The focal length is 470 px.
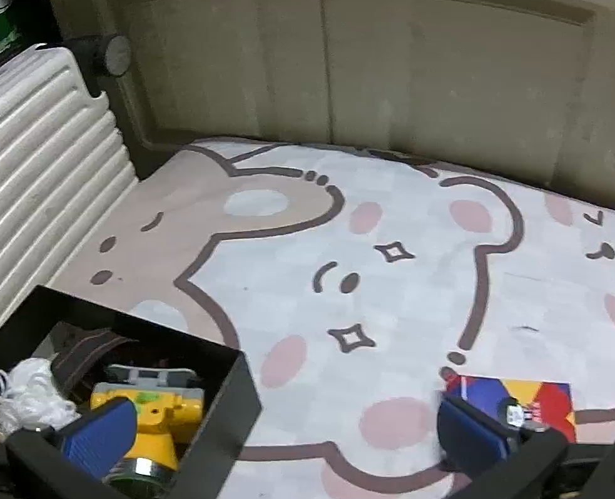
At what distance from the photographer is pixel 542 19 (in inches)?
14.08

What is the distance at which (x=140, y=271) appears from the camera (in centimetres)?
43.6

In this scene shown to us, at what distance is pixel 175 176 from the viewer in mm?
546

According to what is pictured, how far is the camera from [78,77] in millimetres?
430

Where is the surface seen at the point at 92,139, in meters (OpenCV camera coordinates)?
(-0.235, -0.126, 0.471)

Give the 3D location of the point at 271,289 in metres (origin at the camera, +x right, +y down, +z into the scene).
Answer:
(-0.031, 0.034, 0.403)

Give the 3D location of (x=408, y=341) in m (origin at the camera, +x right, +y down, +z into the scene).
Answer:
(0.079, 0.070, 0.352)

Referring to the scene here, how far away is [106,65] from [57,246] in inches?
8.18

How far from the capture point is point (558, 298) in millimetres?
370

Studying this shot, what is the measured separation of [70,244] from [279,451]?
0.329 metres

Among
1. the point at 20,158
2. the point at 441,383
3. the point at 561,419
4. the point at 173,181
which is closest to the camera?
the point at 561,419

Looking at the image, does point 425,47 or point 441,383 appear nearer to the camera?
point 441,383

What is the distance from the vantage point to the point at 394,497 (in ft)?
0.865

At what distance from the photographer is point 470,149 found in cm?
49.2

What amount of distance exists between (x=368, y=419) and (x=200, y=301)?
7.09 inches

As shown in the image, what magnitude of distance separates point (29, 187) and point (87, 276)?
110mm

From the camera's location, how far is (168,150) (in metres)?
0.652

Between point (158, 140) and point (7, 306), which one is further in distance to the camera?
point (158, 140)

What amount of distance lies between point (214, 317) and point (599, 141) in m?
0.426

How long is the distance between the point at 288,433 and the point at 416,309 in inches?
5.74

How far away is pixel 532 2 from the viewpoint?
1.148 ft

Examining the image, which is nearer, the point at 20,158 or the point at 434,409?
the point at 434,409

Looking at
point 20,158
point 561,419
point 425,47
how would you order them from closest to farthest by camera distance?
point 561,419
point 20,158
point 425,47
